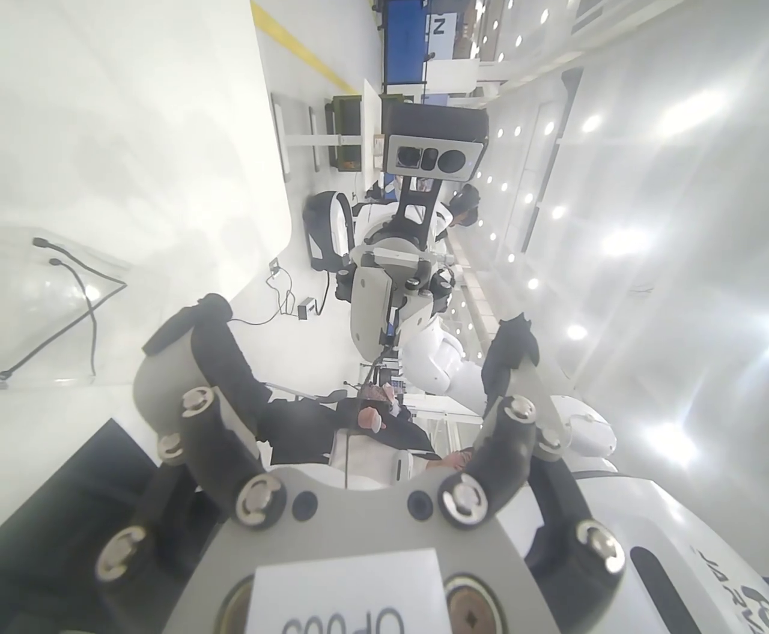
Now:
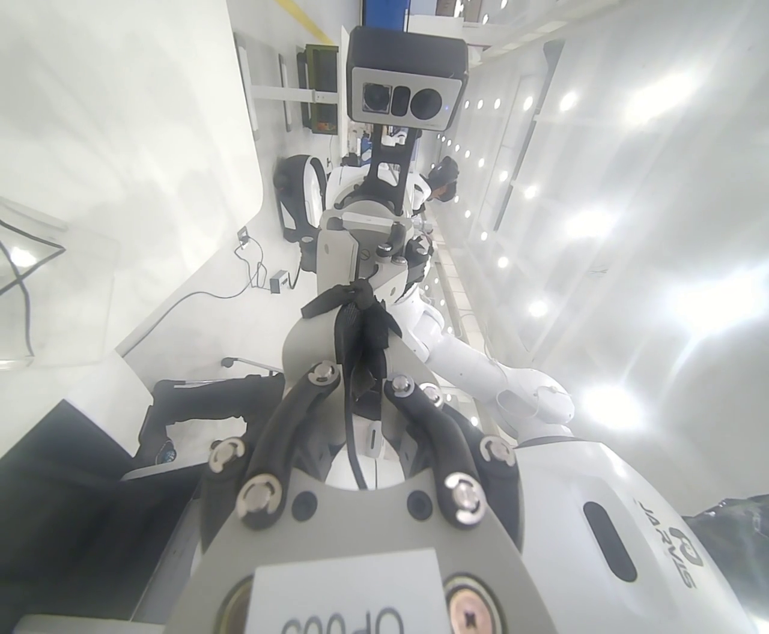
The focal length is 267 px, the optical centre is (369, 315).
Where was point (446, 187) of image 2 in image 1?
[468, 213]
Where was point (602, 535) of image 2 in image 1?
[655, 588]
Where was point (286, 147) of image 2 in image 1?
[314, 186]
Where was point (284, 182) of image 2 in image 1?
[312, 216]
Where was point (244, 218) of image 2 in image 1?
[275, 251]
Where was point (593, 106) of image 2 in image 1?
[619, 126]
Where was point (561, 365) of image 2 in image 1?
[607, 394]
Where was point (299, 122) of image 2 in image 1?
[326, 163]
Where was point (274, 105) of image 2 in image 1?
[305, 150]
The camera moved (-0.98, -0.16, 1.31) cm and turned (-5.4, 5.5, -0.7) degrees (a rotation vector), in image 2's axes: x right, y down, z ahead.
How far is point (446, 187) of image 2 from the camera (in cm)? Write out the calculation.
Match in image 1: (468, 213)
Lens distortion: small
With the camera's turn undone = (468, 213) rotated by (5.4, -5.5, 0.7) degrees = (445, 188)
Shift in x = 445 - 446 = -1 px, too small to triangulate
Depth by eye ≈ 227.0 cm
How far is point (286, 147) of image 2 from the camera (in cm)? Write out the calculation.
Match in image 1: (314, 186)
Lens distortion: small
With the camera's turn undone = (314, 186) rotated by (5.4, -5.5, 0.7) degrees = (285, 149)
Shift in y = 149 - 147 = 2 px, too small to triangulate
Depth by eye ≈ 230.0 cm
